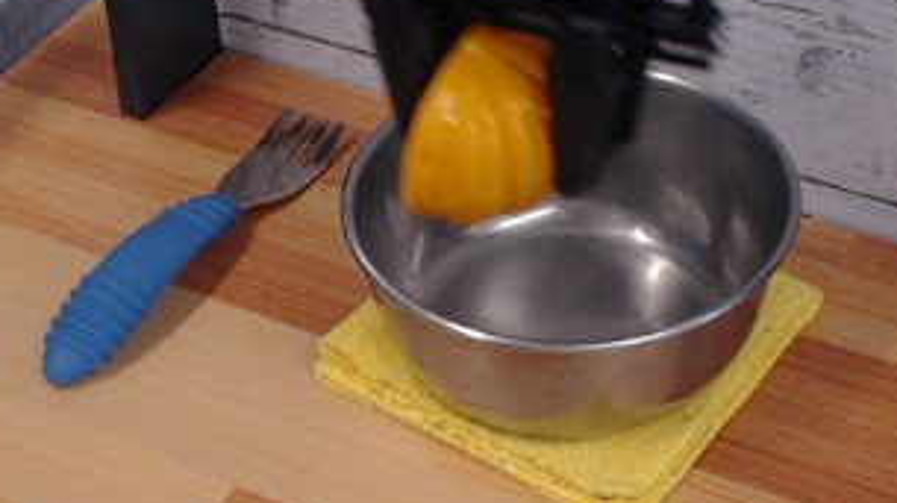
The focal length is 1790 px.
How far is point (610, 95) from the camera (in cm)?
40.4
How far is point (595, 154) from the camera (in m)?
0.419
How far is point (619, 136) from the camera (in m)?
0.440
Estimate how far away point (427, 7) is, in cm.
41.5
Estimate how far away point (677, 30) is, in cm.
39.5
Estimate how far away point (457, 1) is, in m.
0.418
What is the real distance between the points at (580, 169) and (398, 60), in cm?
5.1
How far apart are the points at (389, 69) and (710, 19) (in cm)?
7.9
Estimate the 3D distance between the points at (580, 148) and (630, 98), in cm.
2.3
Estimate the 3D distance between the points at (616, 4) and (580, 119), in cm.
2.9
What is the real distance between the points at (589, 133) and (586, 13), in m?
0.030
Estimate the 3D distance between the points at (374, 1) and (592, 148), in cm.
6.1
